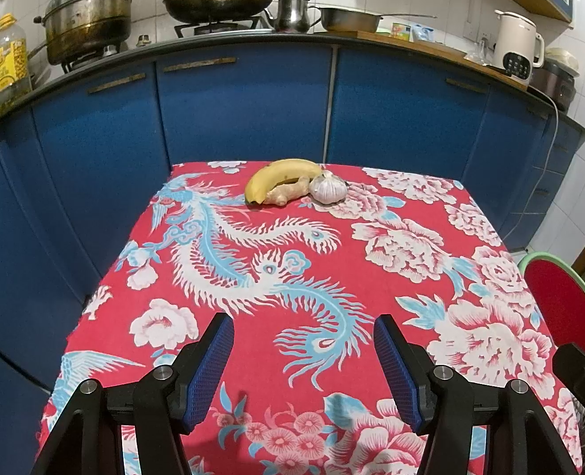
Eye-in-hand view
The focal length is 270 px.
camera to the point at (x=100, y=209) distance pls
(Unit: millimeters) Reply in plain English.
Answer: The point at (x=100, y=209) appears at a camera distance of 623 millimeters.
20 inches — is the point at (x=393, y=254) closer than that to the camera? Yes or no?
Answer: Yes.
